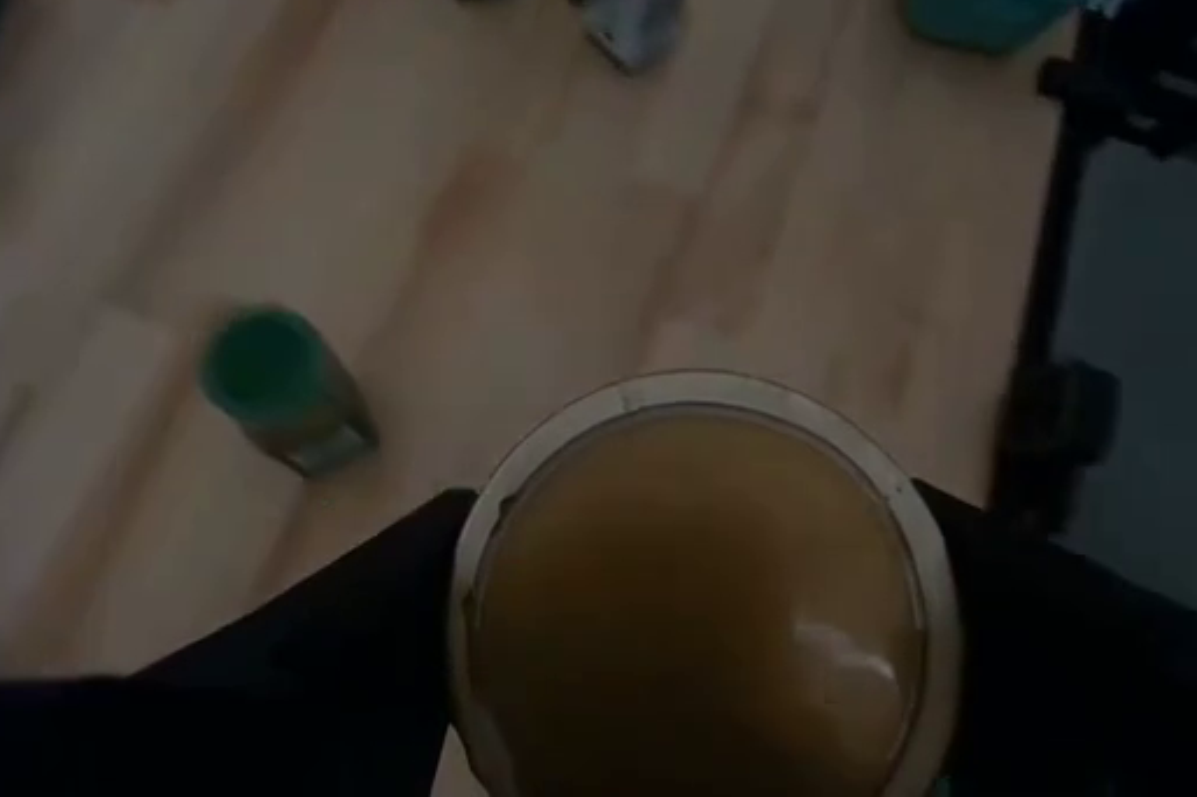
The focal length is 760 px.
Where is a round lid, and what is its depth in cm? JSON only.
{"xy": [706, 611], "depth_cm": 8.7}
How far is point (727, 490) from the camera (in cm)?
9.1
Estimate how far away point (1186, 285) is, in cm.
127.0
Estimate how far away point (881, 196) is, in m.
0.45
